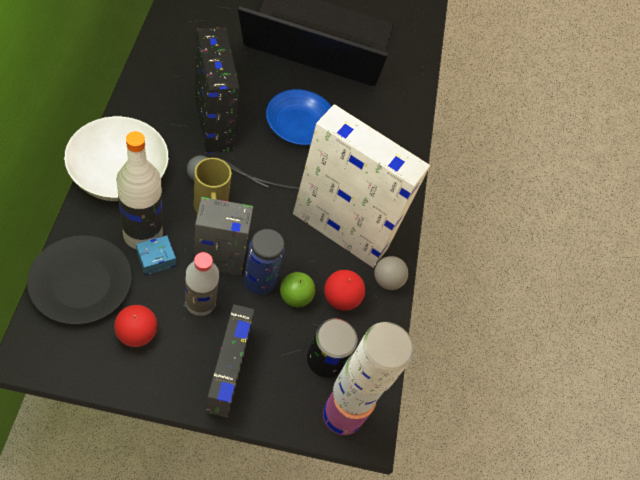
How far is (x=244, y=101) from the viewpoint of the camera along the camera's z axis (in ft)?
5.288

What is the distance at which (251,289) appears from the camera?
4.464 ft

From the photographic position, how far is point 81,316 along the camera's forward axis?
1.278m

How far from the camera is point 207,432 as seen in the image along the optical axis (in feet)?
4.080

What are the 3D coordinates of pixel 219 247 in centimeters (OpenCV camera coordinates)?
(-18.4, 1.4, 130.5)

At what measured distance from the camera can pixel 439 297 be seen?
7.726ft

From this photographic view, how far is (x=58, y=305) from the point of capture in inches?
50.73

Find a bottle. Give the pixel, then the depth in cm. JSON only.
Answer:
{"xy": [201, 285], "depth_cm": 123.2}

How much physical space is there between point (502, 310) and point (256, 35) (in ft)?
4.197

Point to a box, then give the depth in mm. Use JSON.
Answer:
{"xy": [357, 185], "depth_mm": 1288}

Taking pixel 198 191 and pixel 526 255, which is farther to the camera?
pixel 526 255

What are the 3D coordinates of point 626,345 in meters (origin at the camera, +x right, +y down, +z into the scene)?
(1.028, 0.354, 2.385)

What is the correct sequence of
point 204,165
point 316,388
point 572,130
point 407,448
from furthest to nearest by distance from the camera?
point 572,130 > point 407,448 > point 204,165 > point 316,388

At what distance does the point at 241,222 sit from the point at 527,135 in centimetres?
184.1

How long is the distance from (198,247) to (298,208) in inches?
9.56

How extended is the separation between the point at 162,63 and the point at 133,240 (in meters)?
0.489

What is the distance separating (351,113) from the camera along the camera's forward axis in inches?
64.90

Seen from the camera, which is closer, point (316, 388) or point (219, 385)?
point (219, 385)

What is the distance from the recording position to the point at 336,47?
1531mm
